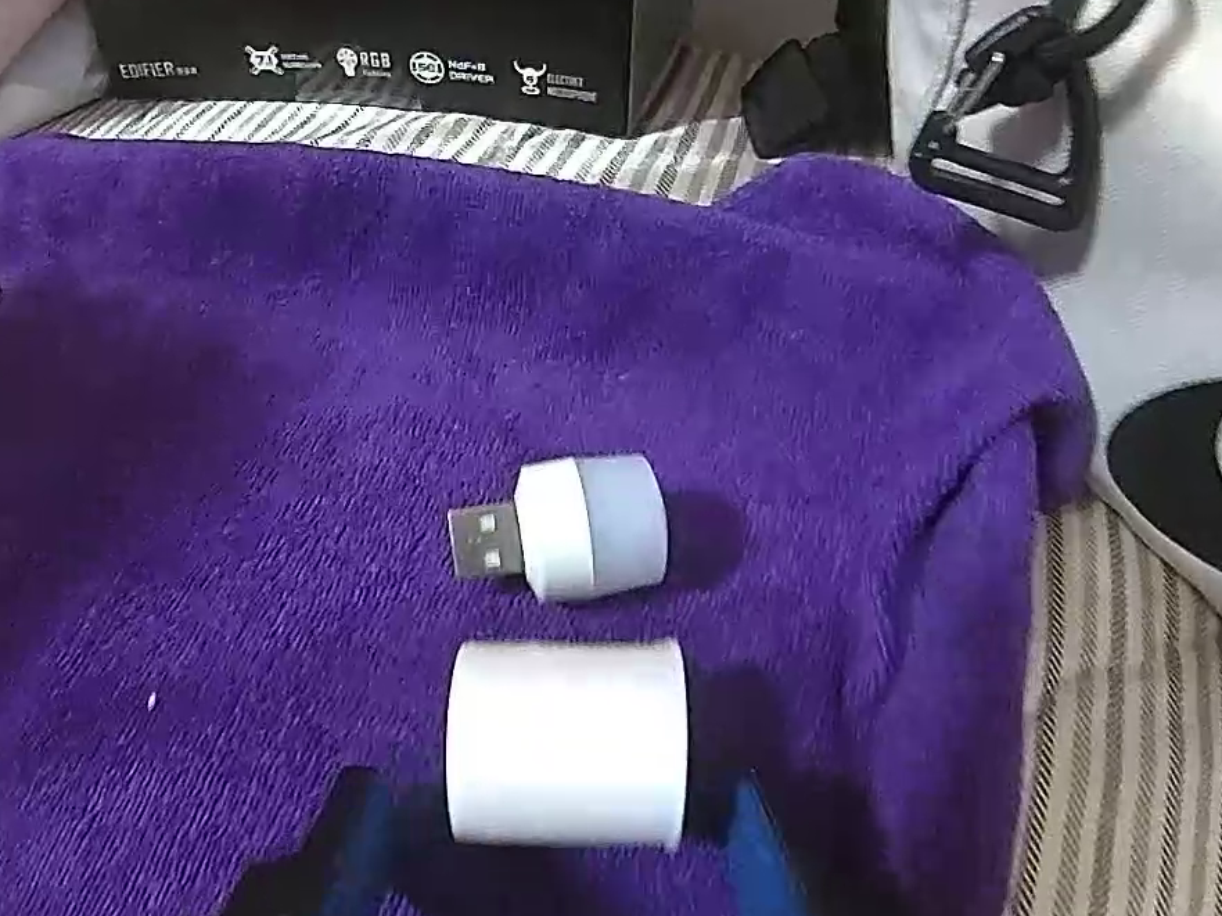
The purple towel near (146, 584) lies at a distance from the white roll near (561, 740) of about 9.4 centimeters.
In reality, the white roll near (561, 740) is 3.2 centimeters wide.
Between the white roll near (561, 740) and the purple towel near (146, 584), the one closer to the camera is the white roll.
